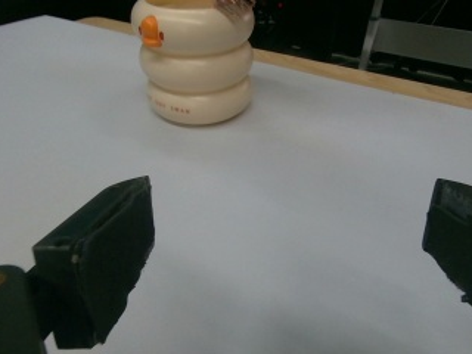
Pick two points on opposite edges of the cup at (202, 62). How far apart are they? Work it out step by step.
Actual size ~ 9.4 cm
Opposite edges: (140, 62), (251, 62)
Size in pixels = 251 - 140 = 111 px
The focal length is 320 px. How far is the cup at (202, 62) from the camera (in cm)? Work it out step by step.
Distance = focal length * actual size / size in pixels = 320 * 9.4 / 111 = 27.1 cm
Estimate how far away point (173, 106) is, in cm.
27.9
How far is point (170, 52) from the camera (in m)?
0.249
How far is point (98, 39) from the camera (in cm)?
47.7
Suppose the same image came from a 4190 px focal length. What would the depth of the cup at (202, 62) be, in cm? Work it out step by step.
Distance = focal length * actual size / size in pixels = 4190 * 9.4 / 111 = 354.8 cm
